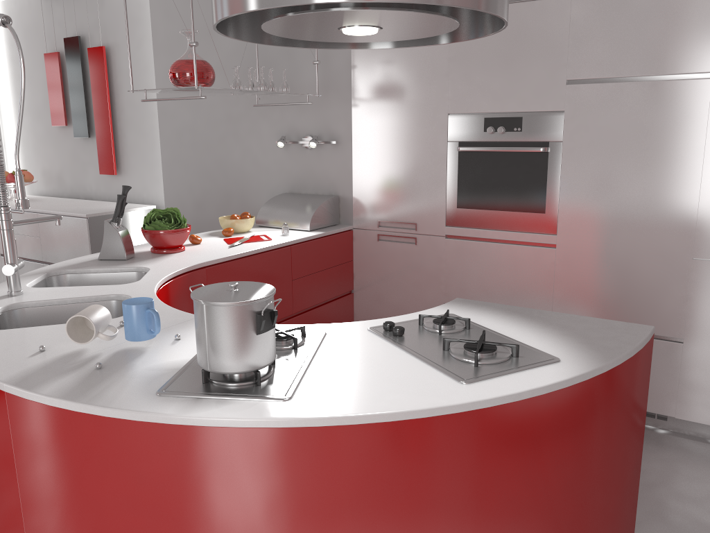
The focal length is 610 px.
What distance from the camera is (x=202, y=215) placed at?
4.35 m

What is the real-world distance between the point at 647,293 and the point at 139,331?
231 centimetres

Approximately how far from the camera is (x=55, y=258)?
4.61 meters

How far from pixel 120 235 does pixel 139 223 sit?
207 centimetres

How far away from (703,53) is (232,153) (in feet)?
8.97

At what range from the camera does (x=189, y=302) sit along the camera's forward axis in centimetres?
263

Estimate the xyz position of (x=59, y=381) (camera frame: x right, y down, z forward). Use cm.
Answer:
(-68, 26, 141)

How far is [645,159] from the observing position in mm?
2772

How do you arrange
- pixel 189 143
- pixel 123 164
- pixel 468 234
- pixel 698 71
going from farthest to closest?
pixel 123 164
pixel 189 143
pixel 468 234
pixel 698 71

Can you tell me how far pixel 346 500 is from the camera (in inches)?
49.7

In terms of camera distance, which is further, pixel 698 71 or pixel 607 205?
pixel 607 205

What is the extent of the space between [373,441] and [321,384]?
0.64 ft

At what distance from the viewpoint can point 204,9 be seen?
157 inches

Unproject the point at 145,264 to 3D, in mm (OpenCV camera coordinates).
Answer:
(-904, -10, 2659)

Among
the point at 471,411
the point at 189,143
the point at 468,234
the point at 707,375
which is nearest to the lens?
the point at 471,411

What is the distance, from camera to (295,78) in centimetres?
371

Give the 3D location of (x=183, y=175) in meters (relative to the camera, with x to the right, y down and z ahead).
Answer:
(-1.22, -0.64, 4.38)

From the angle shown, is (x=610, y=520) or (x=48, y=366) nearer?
(x=48, y=366)

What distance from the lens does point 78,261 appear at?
8.91 feet

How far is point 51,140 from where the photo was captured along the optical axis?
550 cm

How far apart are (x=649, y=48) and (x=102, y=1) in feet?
13.2

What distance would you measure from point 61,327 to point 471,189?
2144 millimetres

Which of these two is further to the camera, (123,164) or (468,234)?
(123,164)
